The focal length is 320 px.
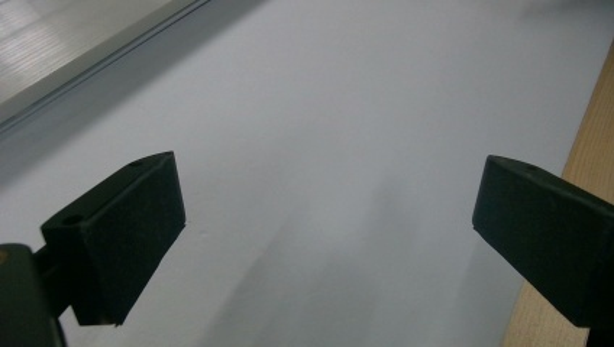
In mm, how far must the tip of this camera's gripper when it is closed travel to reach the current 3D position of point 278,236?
46

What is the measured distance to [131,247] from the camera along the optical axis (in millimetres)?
72

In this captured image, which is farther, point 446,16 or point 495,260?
point 446,16

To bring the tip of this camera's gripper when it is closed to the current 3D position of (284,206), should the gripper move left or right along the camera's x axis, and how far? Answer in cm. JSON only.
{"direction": "left", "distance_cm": 2.1}

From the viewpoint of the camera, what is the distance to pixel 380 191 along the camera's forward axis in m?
0.15

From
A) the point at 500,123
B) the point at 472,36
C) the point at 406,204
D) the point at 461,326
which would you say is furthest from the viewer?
the point at 472,36

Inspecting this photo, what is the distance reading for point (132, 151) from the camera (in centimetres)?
17.2

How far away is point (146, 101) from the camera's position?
194 mm

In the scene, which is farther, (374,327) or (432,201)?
(432,201)

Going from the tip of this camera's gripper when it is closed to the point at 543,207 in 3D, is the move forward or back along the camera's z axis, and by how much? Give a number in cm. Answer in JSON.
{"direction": "back", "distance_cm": 4.4}

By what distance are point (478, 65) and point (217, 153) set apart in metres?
0.17

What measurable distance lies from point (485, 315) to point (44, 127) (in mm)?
248

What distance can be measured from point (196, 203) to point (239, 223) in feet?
0.08

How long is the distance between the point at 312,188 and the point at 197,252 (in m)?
0.06

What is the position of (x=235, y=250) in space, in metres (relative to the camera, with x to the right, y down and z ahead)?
(-0.032, 0.034, 0.139)

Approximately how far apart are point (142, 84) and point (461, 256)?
208mm

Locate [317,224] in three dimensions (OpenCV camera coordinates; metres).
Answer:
(0.005, 0.023, 0.144)

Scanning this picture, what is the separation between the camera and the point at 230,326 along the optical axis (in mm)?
121

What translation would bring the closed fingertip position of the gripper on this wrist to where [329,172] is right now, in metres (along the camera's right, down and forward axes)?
(0.001, -0.002, 0.048)

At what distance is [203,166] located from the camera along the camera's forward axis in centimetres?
16.5

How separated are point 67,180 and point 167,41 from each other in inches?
4.80

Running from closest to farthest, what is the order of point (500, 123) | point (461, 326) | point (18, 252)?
point (18, 252)
point (461, 326)
point (500, 123)

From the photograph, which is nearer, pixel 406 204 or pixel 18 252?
pixel 18 252

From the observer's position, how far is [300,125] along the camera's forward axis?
0.18 metres

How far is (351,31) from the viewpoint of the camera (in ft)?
0.74

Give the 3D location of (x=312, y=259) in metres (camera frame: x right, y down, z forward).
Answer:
(0.002, 0.037, 0.135)

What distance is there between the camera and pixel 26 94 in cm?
18.4
